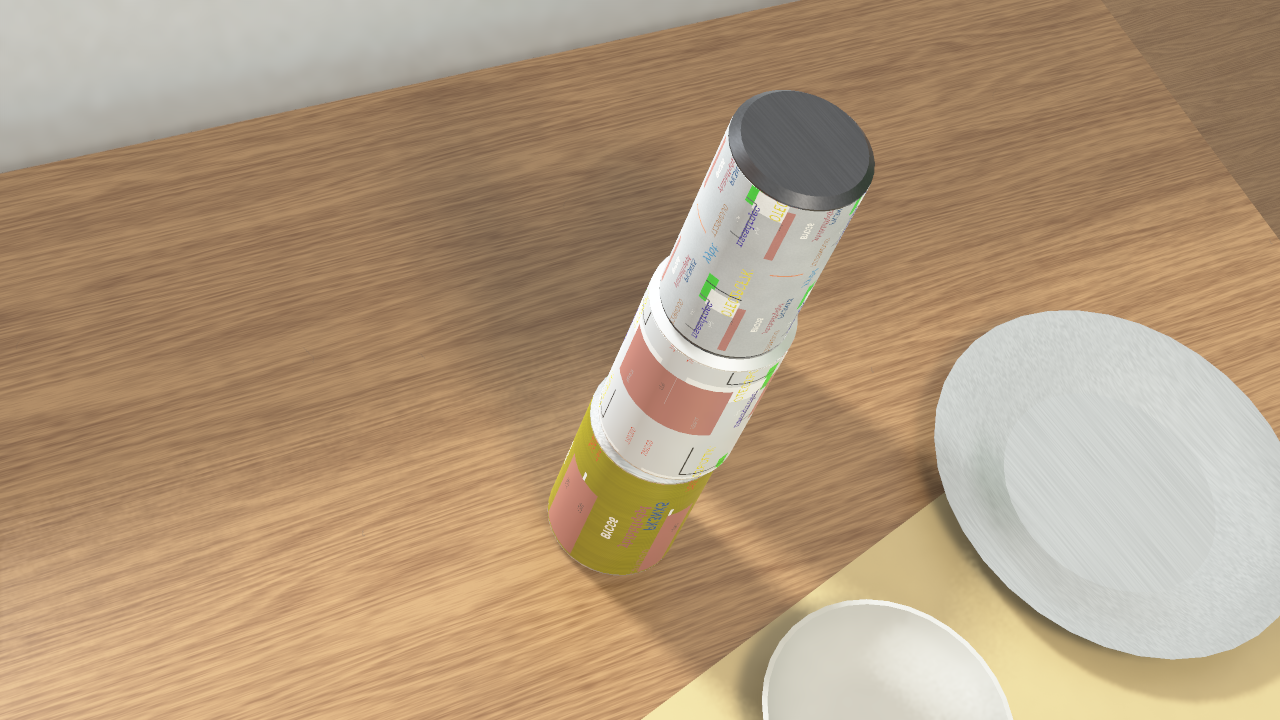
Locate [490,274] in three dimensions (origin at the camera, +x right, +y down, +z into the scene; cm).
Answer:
(-9.0, -5.1, 122.4)

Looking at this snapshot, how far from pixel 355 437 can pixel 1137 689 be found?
470 millimetres

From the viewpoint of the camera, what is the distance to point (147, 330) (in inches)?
44.93

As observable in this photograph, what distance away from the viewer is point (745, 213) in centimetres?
87.4

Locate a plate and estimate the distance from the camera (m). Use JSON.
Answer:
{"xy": [1115, 483], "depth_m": 1.250}

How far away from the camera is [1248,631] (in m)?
1.193

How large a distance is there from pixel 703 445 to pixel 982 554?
0.790 feet

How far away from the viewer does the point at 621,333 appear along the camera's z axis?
4.018ft

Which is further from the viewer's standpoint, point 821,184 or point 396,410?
point 396,410

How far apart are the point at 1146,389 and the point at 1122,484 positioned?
0.075 metres

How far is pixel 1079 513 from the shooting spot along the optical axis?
123.0 cm

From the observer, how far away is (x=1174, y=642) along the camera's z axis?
1178 millimetres

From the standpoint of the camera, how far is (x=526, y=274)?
1.231 meters

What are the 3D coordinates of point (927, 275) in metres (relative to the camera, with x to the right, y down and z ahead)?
(0.185, -0.054, 1.313)

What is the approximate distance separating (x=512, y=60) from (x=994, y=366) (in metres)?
0.394

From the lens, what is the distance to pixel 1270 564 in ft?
4.038

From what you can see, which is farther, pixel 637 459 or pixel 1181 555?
pixel 1181 555

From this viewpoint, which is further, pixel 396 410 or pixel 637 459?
pixel 396 410
